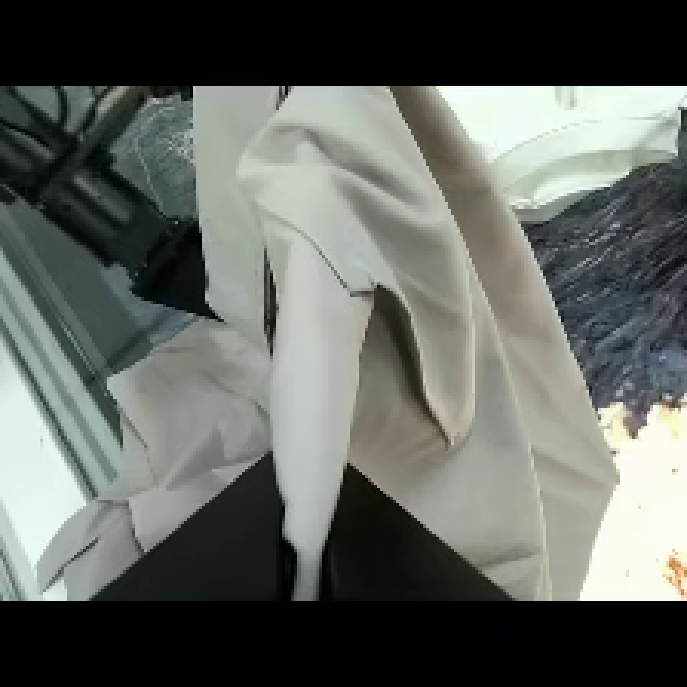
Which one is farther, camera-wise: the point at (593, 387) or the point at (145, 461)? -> point at (145, 461)
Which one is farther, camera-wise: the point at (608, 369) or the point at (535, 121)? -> point at (535, 121)
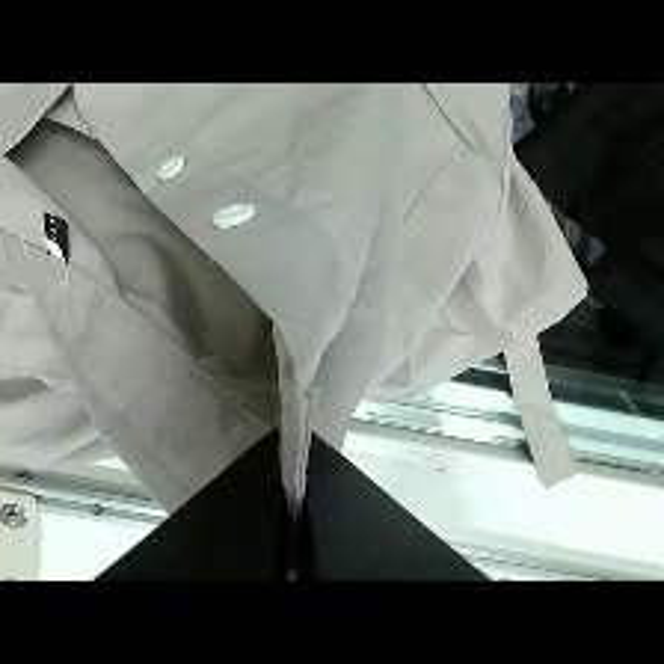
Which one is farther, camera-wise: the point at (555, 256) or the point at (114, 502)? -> point at (114, 502)
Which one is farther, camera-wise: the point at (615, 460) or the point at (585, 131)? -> point at (615, 460)
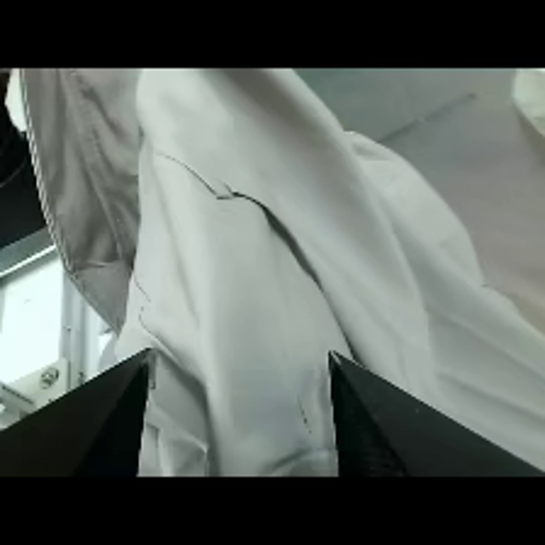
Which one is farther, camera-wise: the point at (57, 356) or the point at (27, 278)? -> point at (27, 278)
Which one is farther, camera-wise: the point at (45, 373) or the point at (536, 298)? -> point at (45, 373)
